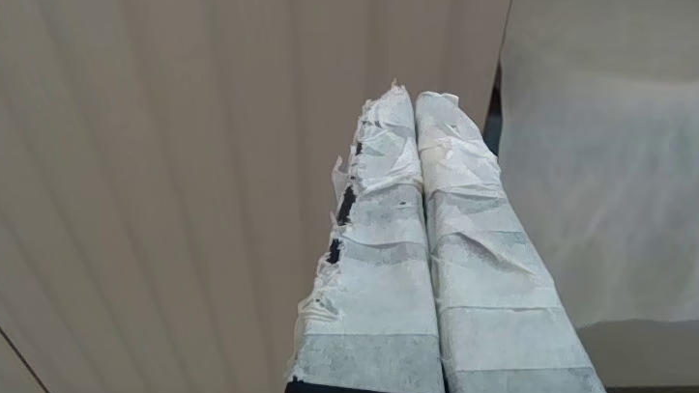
### Can you tell me whether pixel 696,293 or the cupboard door seen at 128,86 is closer to the camera?
cupboard door seen at 128,86

### Depth estimate for pixel 263,93, please. Give it in millimetres. Number only.
384

### what is distance of pixel 412,13 to the camera
Give it in millimetres. Number only.
342

### distance camera pixel 244,53
Give it in millimetres. Number only.
362

